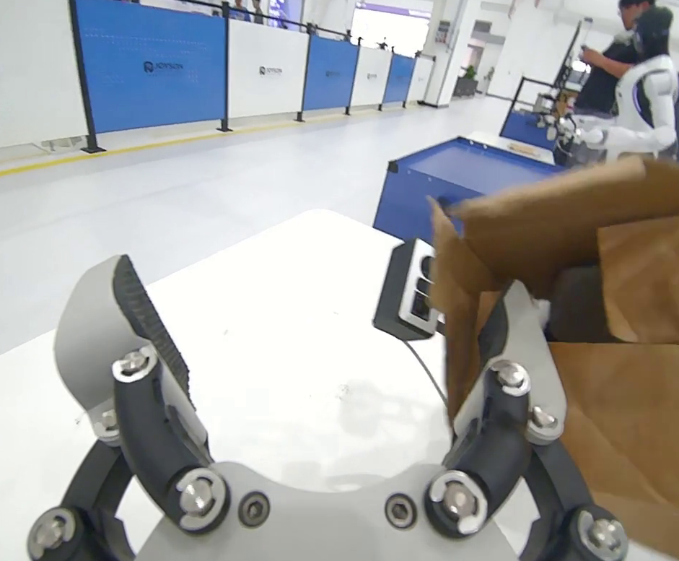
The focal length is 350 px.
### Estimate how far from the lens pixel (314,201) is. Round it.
approx. 249cm

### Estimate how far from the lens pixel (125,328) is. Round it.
approx. 8cm

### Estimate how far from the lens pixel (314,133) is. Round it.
approx. 411cm

